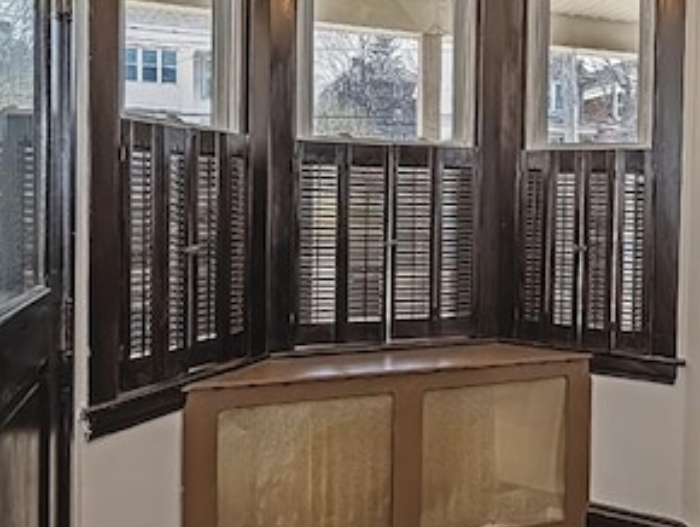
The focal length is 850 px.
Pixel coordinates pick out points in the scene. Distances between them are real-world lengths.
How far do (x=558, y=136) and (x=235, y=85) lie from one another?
1.28 metres

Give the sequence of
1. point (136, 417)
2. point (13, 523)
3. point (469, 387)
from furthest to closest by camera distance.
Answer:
1. point (469, 387)
2. point (136, 417)
3. point (13, 523)

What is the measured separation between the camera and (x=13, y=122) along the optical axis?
5.14ft

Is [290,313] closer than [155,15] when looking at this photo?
No

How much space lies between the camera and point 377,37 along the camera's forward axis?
10.8 ft

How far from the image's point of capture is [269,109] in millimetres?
3029

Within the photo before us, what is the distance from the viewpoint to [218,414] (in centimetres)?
285

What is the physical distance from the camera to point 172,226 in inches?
105

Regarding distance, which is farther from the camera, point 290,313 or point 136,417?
point 290,313

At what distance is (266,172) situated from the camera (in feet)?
10.1

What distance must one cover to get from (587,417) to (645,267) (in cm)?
63

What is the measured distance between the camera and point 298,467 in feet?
9.83

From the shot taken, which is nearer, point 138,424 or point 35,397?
point 35,397

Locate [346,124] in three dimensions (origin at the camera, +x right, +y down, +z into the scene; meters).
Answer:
(-0.01, -0.53, 3.24)

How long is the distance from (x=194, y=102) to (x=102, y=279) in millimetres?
697

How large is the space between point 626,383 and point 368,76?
1.55 metres

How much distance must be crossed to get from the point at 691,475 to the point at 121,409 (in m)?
2.02

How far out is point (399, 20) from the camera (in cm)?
330

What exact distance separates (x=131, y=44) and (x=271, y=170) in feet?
2.27

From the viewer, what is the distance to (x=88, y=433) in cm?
239

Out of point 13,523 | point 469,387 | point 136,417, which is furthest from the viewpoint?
point 469,387

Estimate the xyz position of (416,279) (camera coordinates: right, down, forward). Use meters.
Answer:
(0.27, 0.06, 3.36)

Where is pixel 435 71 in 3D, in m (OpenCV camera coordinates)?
(0.35, -0.77, 3.36)
